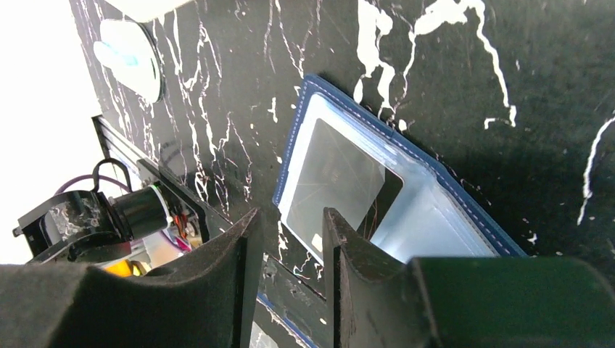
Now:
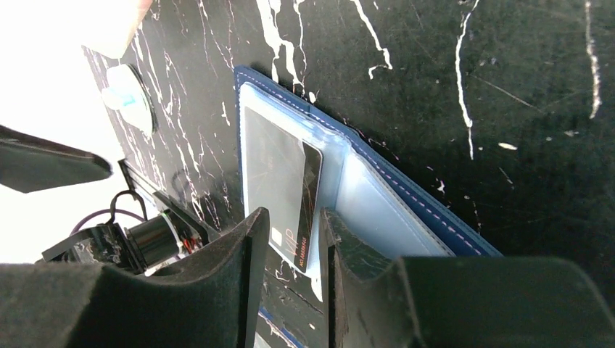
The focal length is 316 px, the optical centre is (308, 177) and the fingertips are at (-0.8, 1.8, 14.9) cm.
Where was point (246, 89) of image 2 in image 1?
[317, 100]
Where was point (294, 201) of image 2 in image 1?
[354, 216]
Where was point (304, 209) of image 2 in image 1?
[364, 225]
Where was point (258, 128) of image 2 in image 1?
[330, 143]
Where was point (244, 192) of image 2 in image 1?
[287, 194]
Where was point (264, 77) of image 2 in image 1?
[340, 92]
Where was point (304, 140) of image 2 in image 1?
[387, 166]
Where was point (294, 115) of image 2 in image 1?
[374, 138]
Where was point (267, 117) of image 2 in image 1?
[346, 135]
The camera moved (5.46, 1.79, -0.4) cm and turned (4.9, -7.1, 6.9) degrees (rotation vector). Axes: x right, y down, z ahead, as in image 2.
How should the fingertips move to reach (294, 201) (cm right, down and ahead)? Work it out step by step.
In image 1: (354, 216)
Lens distortion: small
Corrected for the turn = (354, 216) rotated by (-4.9, 7.1, -6.9) degrees = (402, 237)
Shift in x = 402 - 294 = 108 px
Pixels from centre = 402 - 308 = 94 px
Depth = (focal length * move right - pixels from centre * move ahead) / shift = (316 * 5.46 - 94 * (-0.4)) / 108 = (1725.36 - (-37.6)) / 108 = 1762.96 / 108 = 16.3 cm
Right of the camera = (x - centre x) * depth / focal length = (294 - 308) * 16.3 / 316 = -0.7 cm
Down from the camera = (y - centre y) * depth / focal length = (201 - 177) * 16.3 / 316 = 1.2 cm
Offset = (right, down, depth) - fingertips = (-0.7, 1.2, 16.3) - (-0.8, 1.8, 14.9) = (0.1, -0.6, 1.4) cm
Between the fingers? maybe
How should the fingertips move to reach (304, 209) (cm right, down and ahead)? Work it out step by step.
In image 1: (364, 225)
Lens distortion: small
Corrected for the turn = (364, 225) rotated by (-4.9, 7.1, -6.9) degrees = (414, 245)
Shift in x = 414 - 304 = 110 px
Pixels from centre = 414 - 308 = 106 px
Depth = (focal length * move right - pixels from centre * move ahead) / shift = (316 * 5.46 - 106 * (-0.4)) / 110 = (1725.36 - (-42.4)) / 110 = 1767.76 / 110 = 16.1 cm
Right of the camera = (x - centre x) * depth / focal length = (304 - 308) * 16.1 / 316 = -0.2 cm
Down from the camera = (y - centre y) * depth / focal length = (209 - 177) * 16.1 / 316 = 1.6 cm
Offset = (right, down, depth) - fingertips = (-0.2, 1.6, 16.1) - (-0.8, 1.8, 14.9) = (0.6, -0.2, 1.2) cm
Between the fingers? maybe
